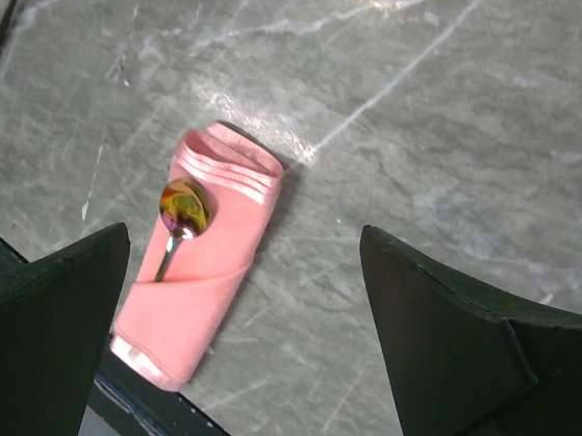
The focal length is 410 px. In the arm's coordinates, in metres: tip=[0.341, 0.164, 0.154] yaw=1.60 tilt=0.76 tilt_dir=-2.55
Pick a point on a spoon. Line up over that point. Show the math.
Spoon: pixel (184, 208)
Where the gripper would land: (346, 165)
Error right in the picture ~ -0.111 m
Error up in the picture ~ -0.038 m
Picture right, in the arm's axes = (cos(yaw), sin(yaw)) = (cos(1.60), sin(1.60)) = (-0.029, 1.000)
Picture up, in the arm's axes = (-sin(yaw), cos(yaw)) = (-1.000, -0.029)
Move = error right * picture right + error up * picture up = -0.111 * (-0.029, 1.000) + (-0.038) * (-1.000, -0.029) = (0.041, -0.110) m
Goal = tip + move = (0.341, 0.164) + (0.041, -0.110) = (0.382, 0.054) m
Distance to move = sqrt(0.041**2 + (-0.110)**2) = 0.117 m
Lined up before moving (within 0.02 m)? 0.117 >= 0.02, so no
